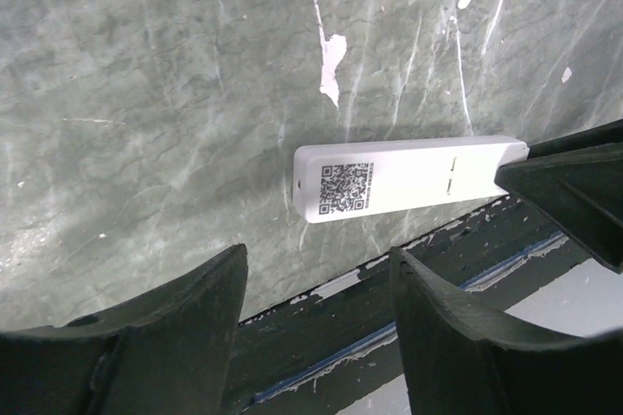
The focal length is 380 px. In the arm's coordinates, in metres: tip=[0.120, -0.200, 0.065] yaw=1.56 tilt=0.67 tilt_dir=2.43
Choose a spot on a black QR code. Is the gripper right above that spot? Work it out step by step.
Black QR code: pixel (346, 188)
Going straight down, the gripper lands at: (271, 205)
Offset right in the picture ≈ 0.032 m
Offset up in the picture ≈ 0.012 m
Picture right, in the arm's axes = (cos(yaw), sin(yaw)) = (cos(1.56), sin(1.56)) = (0.011, 1.000)
Picture up, in the arm's axes = (-sin(yaw), cos(yaw)) = (-1.000, 0.011)
Move = offset right * picture right + offset up * picture up = 0.032 * (0.011, 1.000) + 0.012 * (-1.000, 0.011) = (-0.012, 0.032) m
New position = tip + move = (0.120, -0.200) + (-0.012, 0.032) = (0.108, -0.168) m
Length of the move = sqrt((-0.012)^2 + 0.032^2) = 0.034 m
Lined up (within 0.02 m)? 0.034 >= 0.02, so no
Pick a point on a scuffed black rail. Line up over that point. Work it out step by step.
Scuffed black rail: pixel (451, 259)
Going straight down, the gripper lands at: (271, 205)
Offset right in the picture ≈ 0.134 m
Offset up in the picture ≈ -0.065 m
Picture right, in the arm's axes = (cos(yaw), sin(yaw)) = (cos(1.56), sin(1.56)) = (0.011, 1.000)
Picture up, in the arm's axes = (-sin(yaw), cos(yaw)) = (-1.000, 0.011)
Move = offset right * picture right + offset up * picture up = 0.134 * (0.011, 1.000) + (-0.065) * (-1.000, 0.011) = (0.066, 0.133) m
New position = tip + move = (0.120, -0.200) + (0.066, 0.133) = (0.186, -0.067) m
Length of the move = sqrt(0.066^2 + 0.133^2) = 0.148 m
Lined up already (within 0.02 m)? 0.148 >= 0.02, so no
